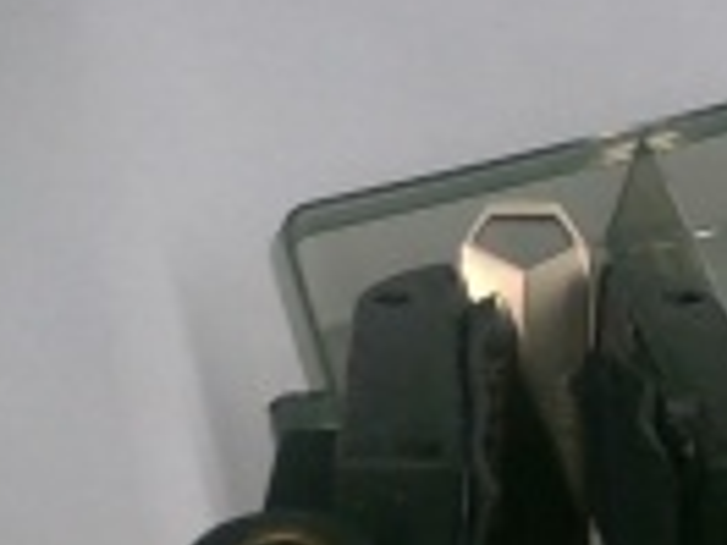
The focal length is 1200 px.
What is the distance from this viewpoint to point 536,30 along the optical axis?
0.266 m

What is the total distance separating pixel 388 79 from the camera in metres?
0.260

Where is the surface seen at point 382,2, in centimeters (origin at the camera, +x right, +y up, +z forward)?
(0.5, 6.1, 27.0)

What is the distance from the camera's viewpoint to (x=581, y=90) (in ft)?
0.849

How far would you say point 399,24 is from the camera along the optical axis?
267 millimetres

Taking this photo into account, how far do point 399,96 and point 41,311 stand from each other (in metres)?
0.087

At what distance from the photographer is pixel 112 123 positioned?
254 millimetres

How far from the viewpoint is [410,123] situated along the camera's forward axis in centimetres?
25.4

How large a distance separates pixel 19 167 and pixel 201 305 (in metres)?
0.050

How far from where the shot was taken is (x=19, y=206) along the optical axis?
0.244m

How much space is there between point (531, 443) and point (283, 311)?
5.66 inches

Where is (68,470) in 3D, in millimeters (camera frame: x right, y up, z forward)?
(-53, -36, 218)

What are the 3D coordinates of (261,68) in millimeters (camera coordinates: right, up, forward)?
(-22, 44, 261)

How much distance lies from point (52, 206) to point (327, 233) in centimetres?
7.5

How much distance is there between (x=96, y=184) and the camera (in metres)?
0.247

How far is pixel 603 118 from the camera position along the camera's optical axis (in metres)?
0.255
